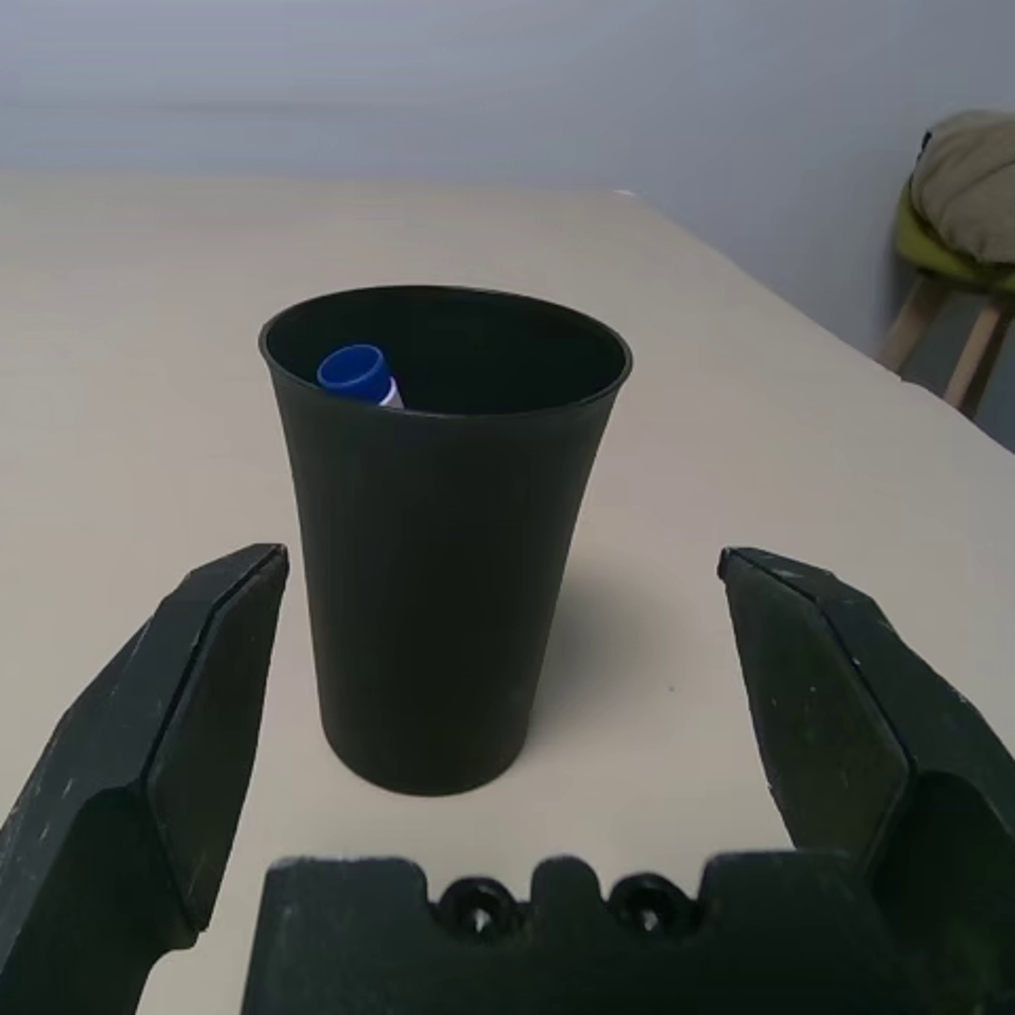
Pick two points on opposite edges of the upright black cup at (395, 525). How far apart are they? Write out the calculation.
Actual size: about 13.1 cm
Edge pixels: (332, 747), (464, 288)
Apparent size = sqrt((464 - 332)^2 + (747 - 288)^2) = 478 px
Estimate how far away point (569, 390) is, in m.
0.212
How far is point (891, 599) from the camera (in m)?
0.311
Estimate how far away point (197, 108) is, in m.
1.271
